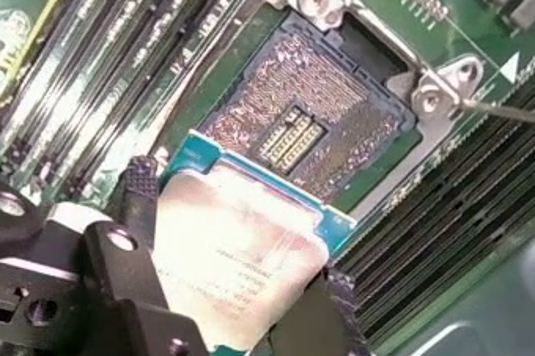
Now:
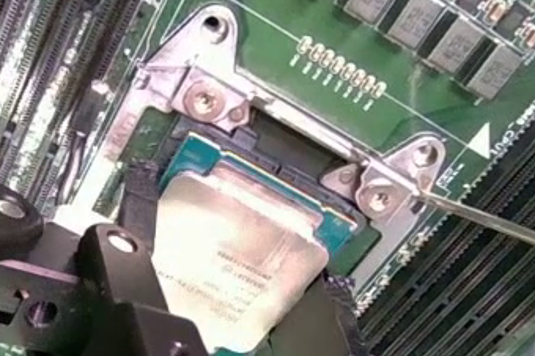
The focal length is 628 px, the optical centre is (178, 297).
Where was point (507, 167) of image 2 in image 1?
[525, 92]
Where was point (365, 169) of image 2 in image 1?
[422, 76]
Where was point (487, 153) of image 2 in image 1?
[513, 78]
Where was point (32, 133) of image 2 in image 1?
[169, 10]
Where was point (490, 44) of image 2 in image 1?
out of view
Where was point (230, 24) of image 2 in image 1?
out of view
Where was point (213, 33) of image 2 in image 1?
out of view
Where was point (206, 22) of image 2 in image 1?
out of view
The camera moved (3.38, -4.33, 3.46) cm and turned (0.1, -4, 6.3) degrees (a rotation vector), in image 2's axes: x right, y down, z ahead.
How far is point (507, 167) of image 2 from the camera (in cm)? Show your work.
Same point in image 1: (525, 92)
Lens distortion: too large to triangulate
Depth ≈ 14.4 cm
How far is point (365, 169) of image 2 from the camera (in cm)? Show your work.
Same point in image 1: (422, 76)
Lens distortion: small
With the camera's turn undone = (422, 76) rotated by (-0.1, 4, -6.3) degrees = (447, 42)
Disparity in y = 42 - 169 = -127 px
Pixels from centre = 42 - 297 = -255 px
Depth = (focal length · move down - pixels from centre · move ahead) / disparity = (628 · (-4.33) - (-255) · 3.46) / (-127) = (-2719.24 - (-882.3)) / (-127) = -1836.94 / (-127) = 14.5 cm
